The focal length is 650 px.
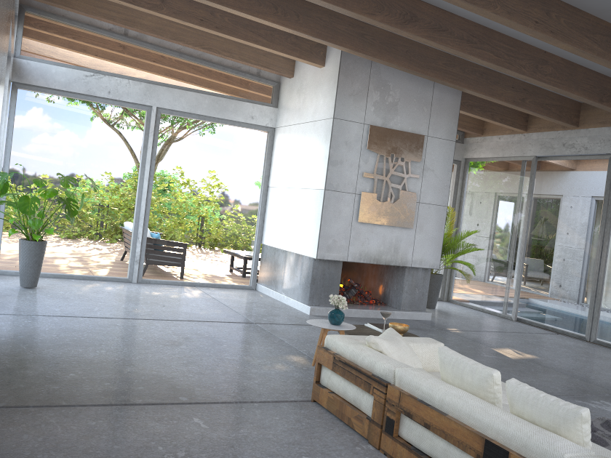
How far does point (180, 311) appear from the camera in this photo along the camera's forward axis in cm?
786

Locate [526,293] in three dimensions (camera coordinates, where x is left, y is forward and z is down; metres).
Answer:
(-3.63, 10.53, 1.06)

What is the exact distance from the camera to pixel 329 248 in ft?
28.8

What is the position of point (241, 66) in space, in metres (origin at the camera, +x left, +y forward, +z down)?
(1.02, 10.30, -2.59)

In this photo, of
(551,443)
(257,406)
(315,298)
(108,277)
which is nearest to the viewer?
(551,443)

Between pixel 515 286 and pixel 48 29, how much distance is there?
26.8 feet

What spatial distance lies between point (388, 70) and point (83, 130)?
4.47 m

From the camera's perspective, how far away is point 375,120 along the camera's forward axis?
29.3 feet

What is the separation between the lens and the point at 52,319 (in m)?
6.57

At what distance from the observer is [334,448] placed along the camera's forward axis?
12.8 ft

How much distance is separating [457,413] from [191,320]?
4522 millimetres

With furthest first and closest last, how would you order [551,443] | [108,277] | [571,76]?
1. [108,277]
2. [571,76]
3. [551,443]

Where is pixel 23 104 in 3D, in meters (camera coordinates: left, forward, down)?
(3.93, 9.05, -1.74)

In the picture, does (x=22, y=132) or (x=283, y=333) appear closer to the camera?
(x=283, y=333)

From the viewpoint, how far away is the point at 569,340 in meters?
9.22

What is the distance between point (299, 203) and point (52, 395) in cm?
557

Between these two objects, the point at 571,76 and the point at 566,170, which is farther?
the point at 566,170

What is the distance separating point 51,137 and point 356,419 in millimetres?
6871

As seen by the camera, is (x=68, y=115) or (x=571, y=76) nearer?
(x=571, y=76)

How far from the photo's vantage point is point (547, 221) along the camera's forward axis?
405 inches

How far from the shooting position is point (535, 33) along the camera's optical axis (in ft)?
20.5

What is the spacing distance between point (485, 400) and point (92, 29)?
26.3 feet

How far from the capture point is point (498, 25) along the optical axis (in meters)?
7.28
